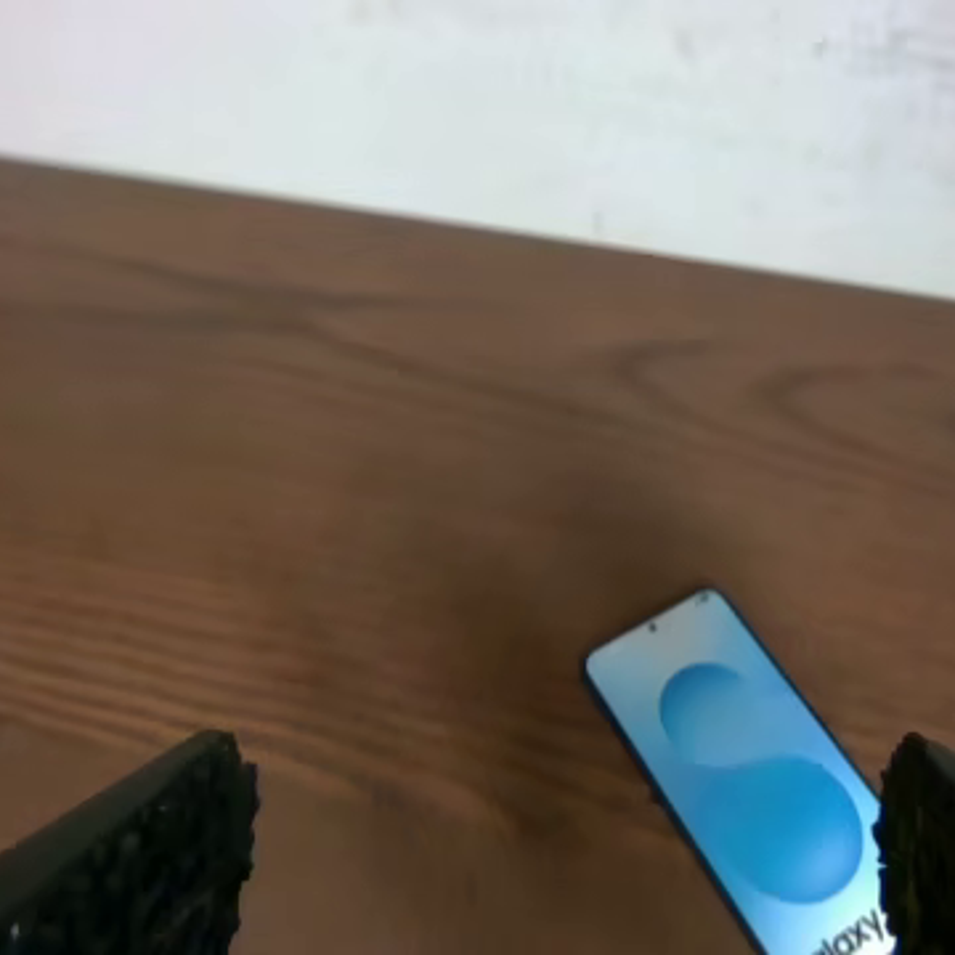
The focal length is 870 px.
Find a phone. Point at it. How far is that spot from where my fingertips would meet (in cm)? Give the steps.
Where the fingertips would meet: at (565, 783), depth ≈ 9.5 cm
Phone: at (765, 794), depth ≈ 34.2 cm
Forward = object depth - fingertip depth = 34.2 - 9.5 = 24.7 cm
Right of the fingertips ≈ 7.7 cm
Down from the fingertips ≈ 9.2 cm
Straight-line distance = √(forward² + right² + down²) = √(24.7² + 7.7² + 9.2²) = 27.5 cm
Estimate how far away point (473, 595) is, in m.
0.395
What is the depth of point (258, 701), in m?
0.360
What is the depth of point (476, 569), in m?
0.403
